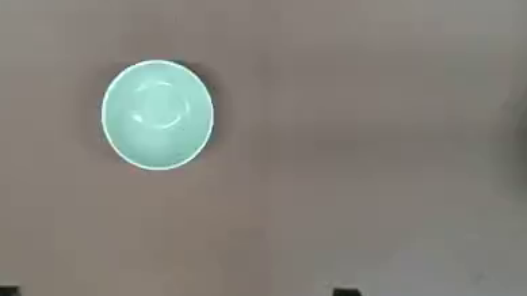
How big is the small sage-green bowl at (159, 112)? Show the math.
Physical size ≈ 12.5 cm
Edges: (100, 115), (214, 115)
Size in pixels = 214 - 100 = 114 px
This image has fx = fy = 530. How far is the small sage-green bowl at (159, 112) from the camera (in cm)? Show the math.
Distance from the camera = focal length · physical size / size in pixels = 530 · 12.5 / 114 = 58.1 cm
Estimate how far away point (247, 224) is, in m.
0.65
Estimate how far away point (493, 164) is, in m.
0.65
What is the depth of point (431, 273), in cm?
67.5
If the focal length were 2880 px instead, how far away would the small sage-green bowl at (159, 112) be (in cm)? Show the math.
Distance from the camera = focal length · physical size / size in pixels = 2880 · 12.5 / 114 = 315.8 cm
